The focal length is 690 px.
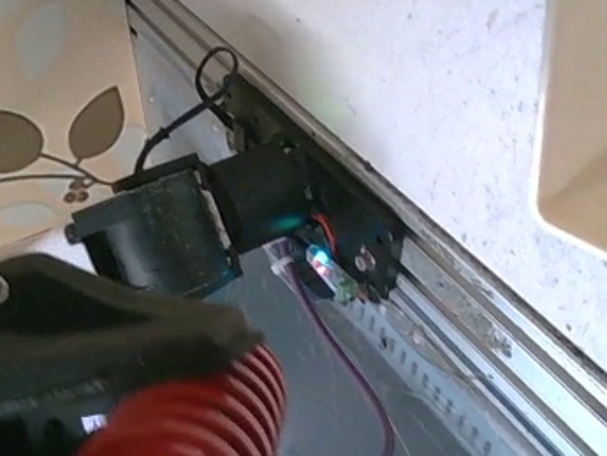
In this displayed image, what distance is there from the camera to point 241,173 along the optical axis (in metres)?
0.430

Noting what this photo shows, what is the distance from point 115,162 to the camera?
0.779m

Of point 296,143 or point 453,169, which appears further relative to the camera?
point 296,143

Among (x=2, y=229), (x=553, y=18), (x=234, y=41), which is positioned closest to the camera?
(x=553, y=18)

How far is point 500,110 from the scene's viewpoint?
29.6cm

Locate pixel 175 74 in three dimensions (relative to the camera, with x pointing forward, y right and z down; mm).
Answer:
(623, -118, -139)

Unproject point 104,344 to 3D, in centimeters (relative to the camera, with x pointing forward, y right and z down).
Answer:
(11.2, -3.3, 1.9)

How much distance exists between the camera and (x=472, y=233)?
0.345m

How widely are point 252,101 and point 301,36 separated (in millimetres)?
83

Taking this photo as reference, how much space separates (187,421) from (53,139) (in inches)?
26.64

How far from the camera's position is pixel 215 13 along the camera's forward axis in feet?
1.650

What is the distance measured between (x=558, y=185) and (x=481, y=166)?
121 millimetres

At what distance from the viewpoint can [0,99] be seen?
2.146 feet

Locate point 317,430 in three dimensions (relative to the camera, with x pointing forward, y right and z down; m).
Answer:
(0.639, 0.013, 0.191)

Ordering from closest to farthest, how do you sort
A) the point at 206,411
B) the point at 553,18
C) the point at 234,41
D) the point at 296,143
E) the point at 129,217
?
the point at 206,411 < the point at 553,18 < the point at 129,217 < the point at 296,143 < the point at 234,41

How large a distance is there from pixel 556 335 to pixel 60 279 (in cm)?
24.5

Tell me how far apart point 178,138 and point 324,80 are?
28.2 cm

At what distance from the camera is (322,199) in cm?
43.9

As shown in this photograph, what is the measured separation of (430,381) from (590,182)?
9.86 inches

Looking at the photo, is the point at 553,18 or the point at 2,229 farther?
the point at 2,229

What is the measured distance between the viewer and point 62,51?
2.179ft

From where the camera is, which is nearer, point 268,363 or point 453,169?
point 268,363

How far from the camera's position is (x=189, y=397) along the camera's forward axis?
4.13 inches
